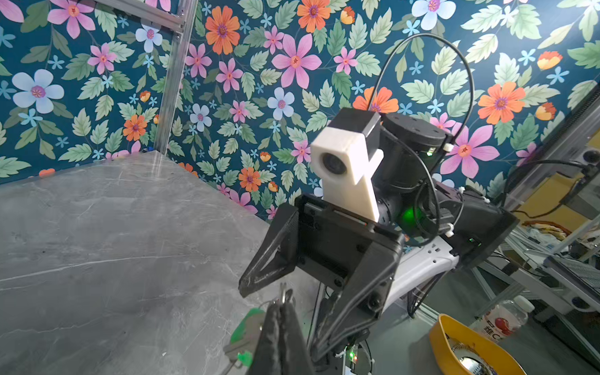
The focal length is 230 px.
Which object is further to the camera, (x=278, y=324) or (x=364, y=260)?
(x=364, y=260)

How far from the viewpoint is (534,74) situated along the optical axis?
0.542 meters

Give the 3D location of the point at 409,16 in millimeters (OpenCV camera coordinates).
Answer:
(256, -377, 558)

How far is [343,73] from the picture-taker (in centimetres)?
63.1

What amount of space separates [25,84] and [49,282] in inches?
14.97

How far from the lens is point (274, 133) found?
2.416 ft

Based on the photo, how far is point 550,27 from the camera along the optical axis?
0.512 metres

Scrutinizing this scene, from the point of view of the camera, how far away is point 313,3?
0.594 m

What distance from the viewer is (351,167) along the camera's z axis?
157mm

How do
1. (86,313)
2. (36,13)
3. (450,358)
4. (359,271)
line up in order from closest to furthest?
(359,271), (86,313), (36,13), (450,358)

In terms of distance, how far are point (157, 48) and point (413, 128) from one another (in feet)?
2.492

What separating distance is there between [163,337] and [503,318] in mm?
911

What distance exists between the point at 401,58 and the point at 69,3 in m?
0.740

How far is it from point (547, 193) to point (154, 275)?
0.912m

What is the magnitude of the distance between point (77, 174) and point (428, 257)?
0.830 m

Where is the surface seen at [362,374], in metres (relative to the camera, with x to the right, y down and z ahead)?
(0.131, 0.369, 0.493)

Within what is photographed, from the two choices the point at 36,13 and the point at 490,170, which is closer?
the point at 36,13

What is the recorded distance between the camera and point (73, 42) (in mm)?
461

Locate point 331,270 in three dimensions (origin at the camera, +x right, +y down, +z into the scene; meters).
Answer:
(0.028, 0.071, 0.212)

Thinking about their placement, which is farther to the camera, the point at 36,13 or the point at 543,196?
the point at 543,196

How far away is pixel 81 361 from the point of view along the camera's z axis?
0.990 feet

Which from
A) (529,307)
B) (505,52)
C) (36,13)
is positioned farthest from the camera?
(529,307)

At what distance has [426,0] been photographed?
54.0cm
